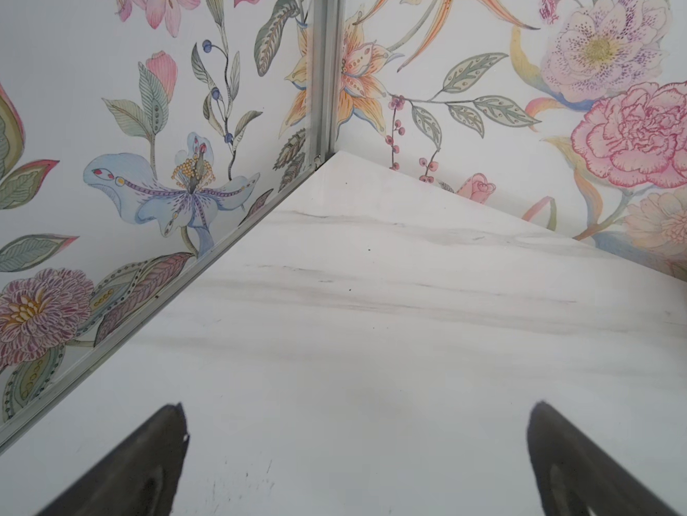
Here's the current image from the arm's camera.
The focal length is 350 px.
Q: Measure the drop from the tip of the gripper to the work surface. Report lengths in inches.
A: 8.2
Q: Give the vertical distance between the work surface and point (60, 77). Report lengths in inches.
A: 7.6
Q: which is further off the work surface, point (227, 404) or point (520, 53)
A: point (520, 53)
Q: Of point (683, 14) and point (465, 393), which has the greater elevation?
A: point (683, 14)
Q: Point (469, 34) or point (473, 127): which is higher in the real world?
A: point (469, 34)
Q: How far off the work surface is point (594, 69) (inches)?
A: 8.0
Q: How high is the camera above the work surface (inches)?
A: 12.1
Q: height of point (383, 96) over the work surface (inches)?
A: 3.9
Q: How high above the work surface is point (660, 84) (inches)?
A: 8.0
